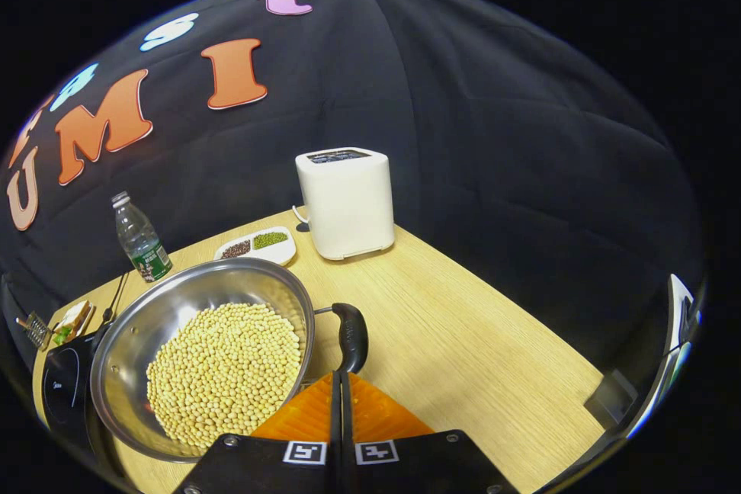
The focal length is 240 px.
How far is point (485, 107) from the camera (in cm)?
41.1
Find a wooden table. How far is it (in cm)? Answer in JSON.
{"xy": [458, 332], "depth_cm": 21.3}
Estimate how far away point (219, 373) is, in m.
0.20
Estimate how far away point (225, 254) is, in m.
0.45
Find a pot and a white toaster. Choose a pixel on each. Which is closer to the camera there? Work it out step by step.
Pot: at (153, 325), depth ≈ 23.2 cm
White toaster: at (346, 203), depth ≈ 30.1 cm
Compare the depths: 23.2 < 30.1
Closer to the camera: pot
